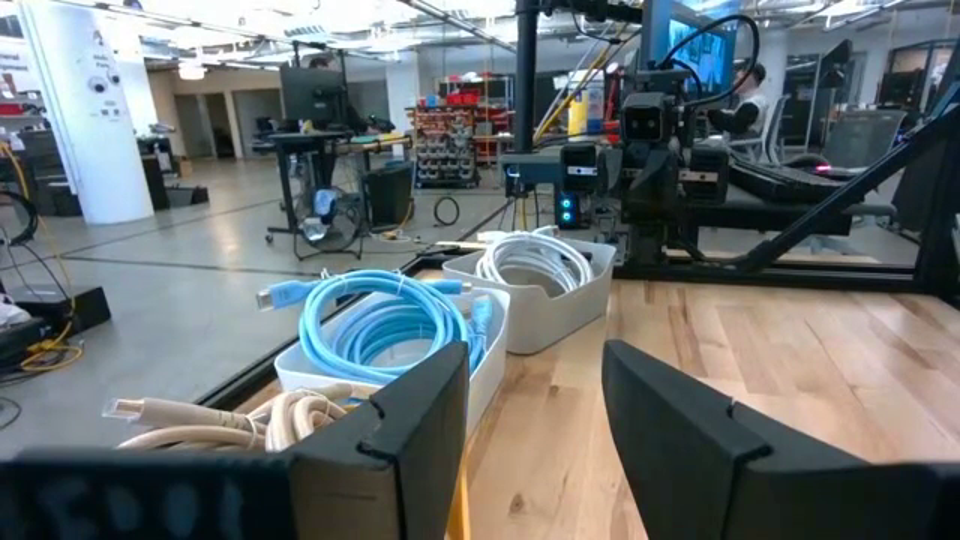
Query: Are my finger tips less than 14 centimeters off from the white bin at pixel (548, 314)?
Result: No
